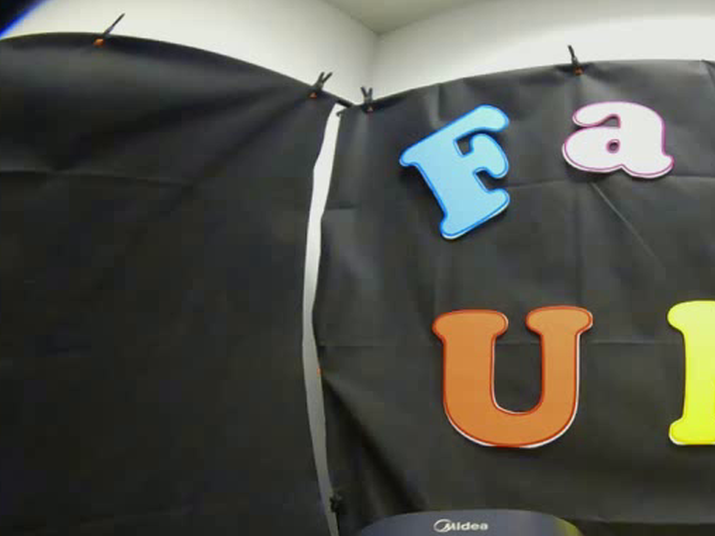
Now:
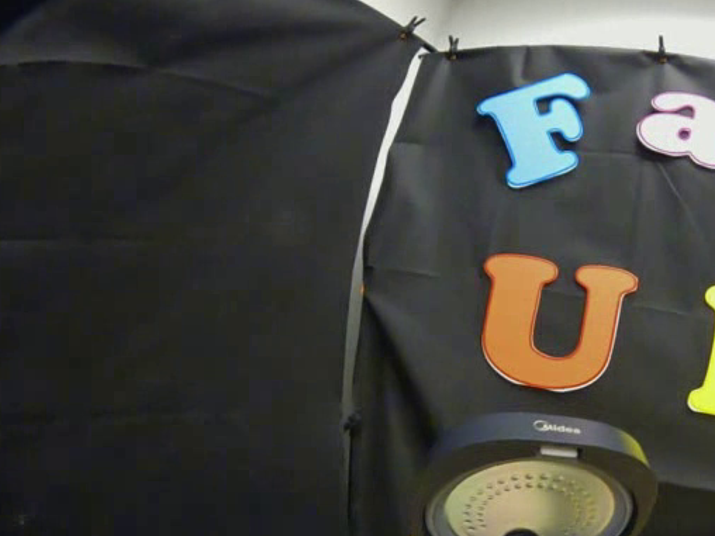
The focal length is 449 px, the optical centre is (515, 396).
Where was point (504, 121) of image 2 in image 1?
[428, 169]
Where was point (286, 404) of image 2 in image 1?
[264, 490]
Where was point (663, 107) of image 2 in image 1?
[587, 122]
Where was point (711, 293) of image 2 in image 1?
[673, 313]
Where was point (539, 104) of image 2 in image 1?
[460, 144]
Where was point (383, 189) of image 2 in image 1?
[322, 261]
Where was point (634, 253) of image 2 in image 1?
[583, 286]
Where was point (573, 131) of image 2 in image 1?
[499, 166]
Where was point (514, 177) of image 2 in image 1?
[448, 228]
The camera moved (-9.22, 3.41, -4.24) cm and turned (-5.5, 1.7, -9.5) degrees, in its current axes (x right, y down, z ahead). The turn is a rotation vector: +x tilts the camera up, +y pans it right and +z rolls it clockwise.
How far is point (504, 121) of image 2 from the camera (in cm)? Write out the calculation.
Same point in image 1: (428, 169)
Lens distortion: too large to triangulate
Depth ~ 86.2 cm
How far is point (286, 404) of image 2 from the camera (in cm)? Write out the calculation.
Same point in image 1: (264, 490)
Lens distortion: too large to triangulate
Depth ~ 84.9 cm
